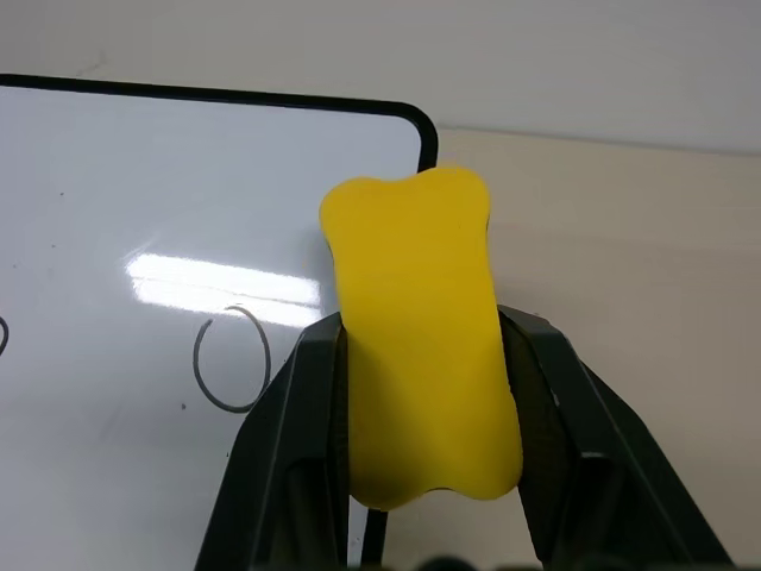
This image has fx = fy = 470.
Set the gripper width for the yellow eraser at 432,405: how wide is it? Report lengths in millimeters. ~28mm
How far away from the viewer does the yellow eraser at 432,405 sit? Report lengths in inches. ~3.3in
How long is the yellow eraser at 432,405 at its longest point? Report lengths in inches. ~2.4in
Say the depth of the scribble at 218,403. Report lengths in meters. ~0.132m
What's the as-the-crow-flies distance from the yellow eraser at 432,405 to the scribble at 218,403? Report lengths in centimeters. ~7.4cm
